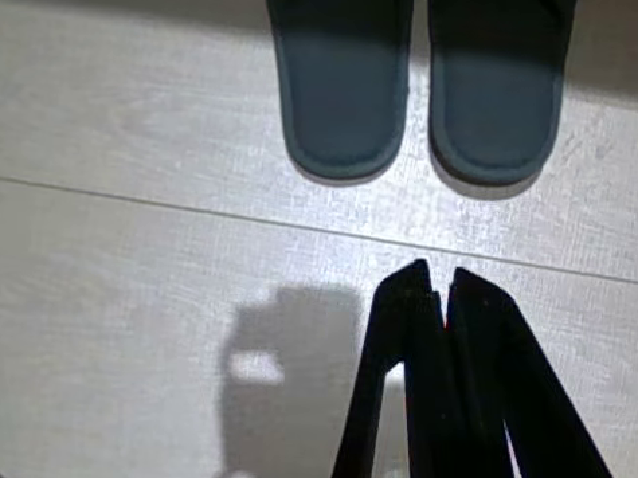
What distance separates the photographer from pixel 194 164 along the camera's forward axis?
1.908 feet

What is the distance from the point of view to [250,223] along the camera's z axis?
57.6 cm

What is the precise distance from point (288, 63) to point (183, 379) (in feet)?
0.71

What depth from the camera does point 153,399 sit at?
1.848 feet

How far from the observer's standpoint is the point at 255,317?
0.57 metres

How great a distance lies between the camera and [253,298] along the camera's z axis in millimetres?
569

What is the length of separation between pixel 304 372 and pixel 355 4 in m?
0.24

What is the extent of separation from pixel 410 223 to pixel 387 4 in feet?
0.47

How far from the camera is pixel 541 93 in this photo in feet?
1.82

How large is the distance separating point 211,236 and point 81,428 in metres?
0.15

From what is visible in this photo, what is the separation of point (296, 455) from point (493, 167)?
0.737ft

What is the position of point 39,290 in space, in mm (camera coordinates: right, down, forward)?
(-182, 34, 575)

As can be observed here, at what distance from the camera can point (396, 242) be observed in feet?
1.87

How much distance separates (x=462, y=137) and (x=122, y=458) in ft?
0.99

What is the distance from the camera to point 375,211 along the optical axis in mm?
573

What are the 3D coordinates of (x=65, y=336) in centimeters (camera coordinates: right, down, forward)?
(-16.6, 6.4, 57.0)

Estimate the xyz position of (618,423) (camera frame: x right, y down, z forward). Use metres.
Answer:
(0.197, 0.121, 0.550)

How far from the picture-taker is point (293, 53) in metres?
0.58
